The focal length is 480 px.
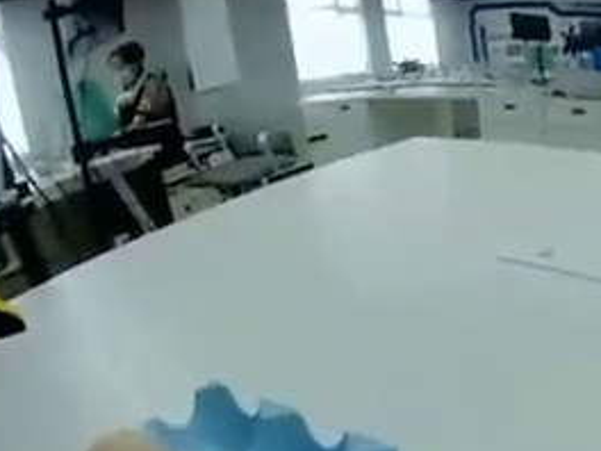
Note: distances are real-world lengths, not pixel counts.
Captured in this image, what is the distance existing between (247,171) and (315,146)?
1.29 m

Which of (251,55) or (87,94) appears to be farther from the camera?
(251,55)

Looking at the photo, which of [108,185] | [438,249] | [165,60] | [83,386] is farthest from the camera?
[165,60]

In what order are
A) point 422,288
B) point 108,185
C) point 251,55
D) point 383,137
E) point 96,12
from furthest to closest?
1. point 251,55
2. point 383,137
3. point 108,185
4. point 96,12
5. point 422,288

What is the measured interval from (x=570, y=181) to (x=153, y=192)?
6.916 feet

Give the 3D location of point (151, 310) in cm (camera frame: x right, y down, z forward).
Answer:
(-13.3, 7.2, 40.5)

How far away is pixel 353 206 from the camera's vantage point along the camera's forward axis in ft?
2.02

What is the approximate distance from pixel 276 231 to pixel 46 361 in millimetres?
298

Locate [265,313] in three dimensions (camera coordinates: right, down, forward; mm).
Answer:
(-27, 67, 363)

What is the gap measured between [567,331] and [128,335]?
0.33 meters

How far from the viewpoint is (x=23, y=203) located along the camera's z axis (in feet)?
1.96

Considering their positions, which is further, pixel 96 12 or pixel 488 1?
pixel 488 1

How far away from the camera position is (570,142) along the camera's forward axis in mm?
2201

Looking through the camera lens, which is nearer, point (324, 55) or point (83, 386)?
point (83, 386)

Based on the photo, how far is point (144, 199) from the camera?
230.3 centimetres

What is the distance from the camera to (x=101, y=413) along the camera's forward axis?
0.27m

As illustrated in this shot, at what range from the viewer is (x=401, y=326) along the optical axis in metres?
0.31

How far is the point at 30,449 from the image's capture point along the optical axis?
0.24m

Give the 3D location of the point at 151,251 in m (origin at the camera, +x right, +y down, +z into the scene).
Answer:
(-0.184, 0.028, 0.571)

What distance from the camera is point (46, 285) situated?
0.53 m

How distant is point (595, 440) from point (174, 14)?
207.64 inches

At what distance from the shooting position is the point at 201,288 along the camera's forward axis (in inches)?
17.06

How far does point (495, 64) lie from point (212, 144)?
4811mm
